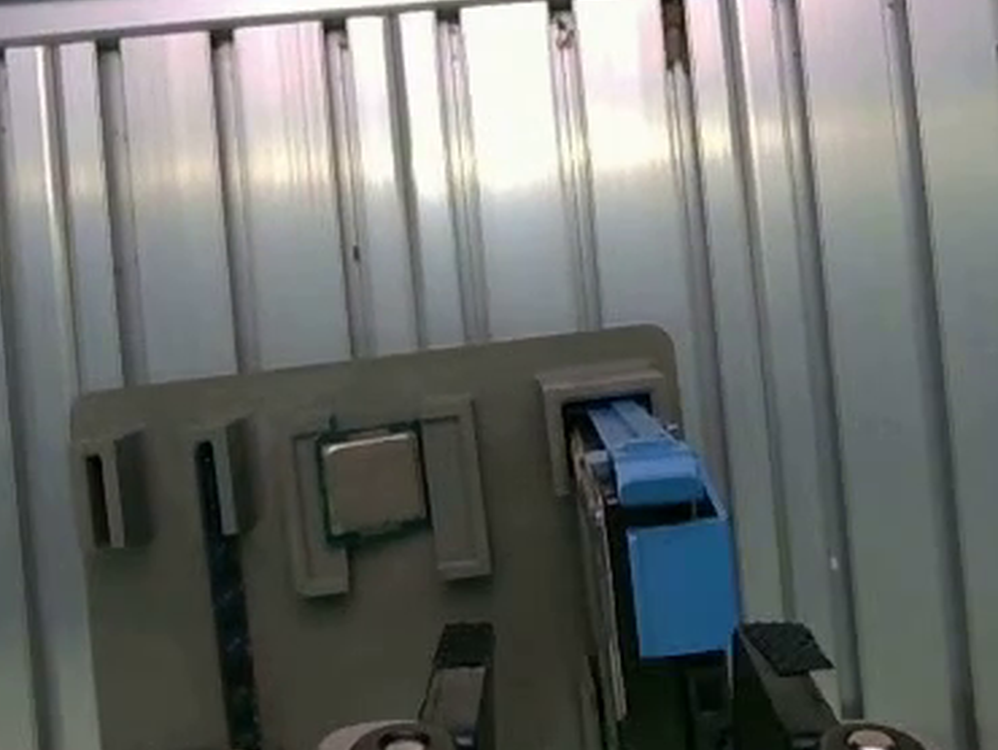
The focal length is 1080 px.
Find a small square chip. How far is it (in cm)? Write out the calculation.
Pixel: (368, 484)
Opposite edges: (367, 432), (379, 534)
Span in the image = √((379 − 367)² + (534 − 432)²) = 103 px
Real span ≈ 3.4 cm
Depth = focal length × real span ÷ span in the image = 1080 × 3.4 ÷ 103 = 35.7 cm
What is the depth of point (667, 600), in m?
0.215
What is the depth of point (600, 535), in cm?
23.2
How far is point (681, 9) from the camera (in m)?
0.384
